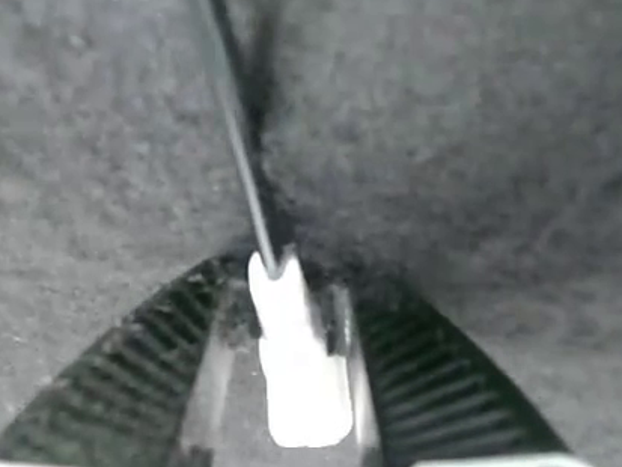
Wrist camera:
1. How much distance separates the camera from pixel x=109, y=139 in centimetres? Digits only.
10.6
2. Out of pixel x=437, y=20 and the small white two-prong plug at x=295, y=365, which one is the farther away?
small white two-prong plug at x=295, y=365
3. How far apart, point to point, are pixel x=532, y=65 and the small white two-prong plug at x=295, y=365 in centimetres? Digits only.
6.9
4. Find the distance between pixel x=500, y=71 and the camera. Use centimetres. Digits only.
8.6
5. distance camera pixel x=395, y=381
Use centimetres. Digits only.
9.9
6. What's the length of the vector from pixel x=395, y=381 to pixel x=131, y=177 in centimetres? Digits only.
5.3
